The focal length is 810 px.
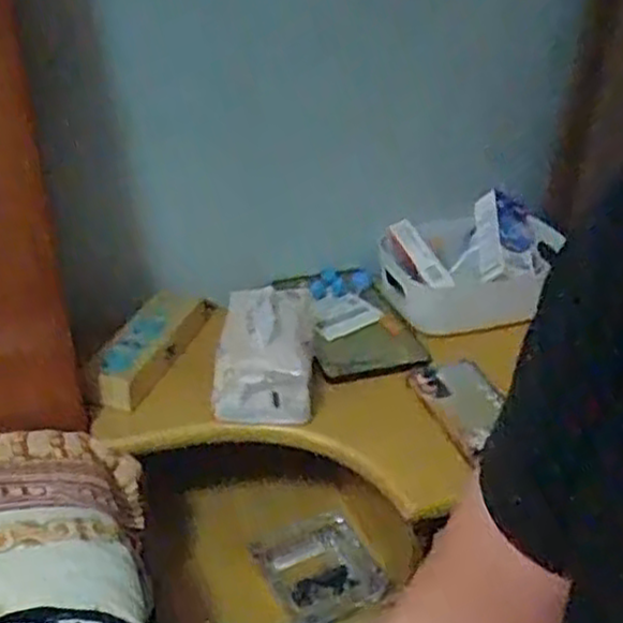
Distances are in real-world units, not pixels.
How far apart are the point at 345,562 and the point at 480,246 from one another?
1.245ft

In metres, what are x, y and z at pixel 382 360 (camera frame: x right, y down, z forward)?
(0.075, 0.053, 0.865)

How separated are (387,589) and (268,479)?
0.176m

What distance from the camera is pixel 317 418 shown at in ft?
2.559

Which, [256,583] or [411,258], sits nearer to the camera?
[256,583]

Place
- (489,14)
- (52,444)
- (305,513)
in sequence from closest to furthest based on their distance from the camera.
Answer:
(52,444)
(305,513)
(489,14)

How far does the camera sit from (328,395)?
812 mm

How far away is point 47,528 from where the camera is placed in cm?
58.0

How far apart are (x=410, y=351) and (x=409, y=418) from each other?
4.02 inches

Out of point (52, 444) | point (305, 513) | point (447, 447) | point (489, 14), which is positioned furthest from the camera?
point (489, 14)

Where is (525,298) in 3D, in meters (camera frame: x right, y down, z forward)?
(0.234, -0.013, 0.906)

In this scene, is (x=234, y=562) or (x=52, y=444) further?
(x=234, y=562)

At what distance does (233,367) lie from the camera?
2.481 ft

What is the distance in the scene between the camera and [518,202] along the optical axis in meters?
0.920

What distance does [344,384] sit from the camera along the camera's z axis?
82.3cm

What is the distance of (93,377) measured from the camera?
0.788 meters

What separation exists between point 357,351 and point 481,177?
360mm

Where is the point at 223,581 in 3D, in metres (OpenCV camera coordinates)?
(-0.090, 0.276, 0.813)

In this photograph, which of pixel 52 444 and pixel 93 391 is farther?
pixel 93 391

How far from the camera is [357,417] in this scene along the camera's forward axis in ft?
2.599

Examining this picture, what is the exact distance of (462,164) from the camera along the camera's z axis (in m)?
1.060

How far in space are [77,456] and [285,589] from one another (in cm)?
26.6

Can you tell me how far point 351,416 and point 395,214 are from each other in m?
0.344
